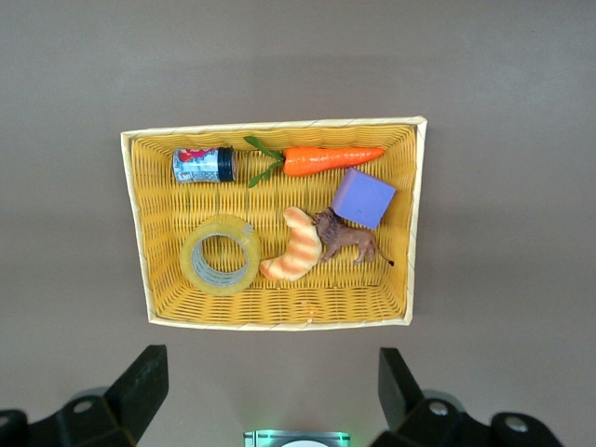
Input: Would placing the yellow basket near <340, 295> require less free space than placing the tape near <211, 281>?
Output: No.
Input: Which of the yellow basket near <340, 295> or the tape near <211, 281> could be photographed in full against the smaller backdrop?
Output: The tape.
